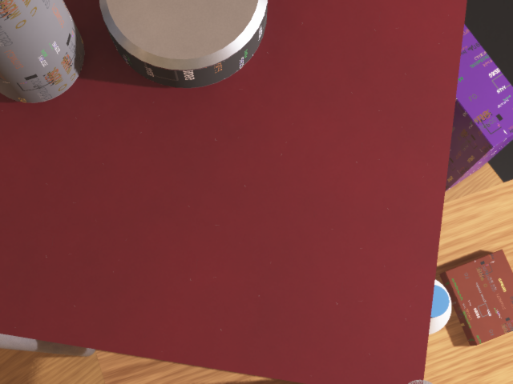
Q1. Less than 150 centimeters from the camera: is that where the box at [482, 297] is? Return JSON.
A1. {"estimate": true}

Q2. Need depth of the spot at [381, 266] from the camera. In centimetres, please. Return JSON.
A2. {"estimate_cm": 42}

Q3. Where along the depth axis is the spot at [454, 298], counting from the camera in centimetres? Return JSON.
A3. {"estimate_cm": 92}

Q4. how about the spot at [78, 251], is it farther than 60 centimeters from the camera
Return JSON.
A4. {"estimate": false}

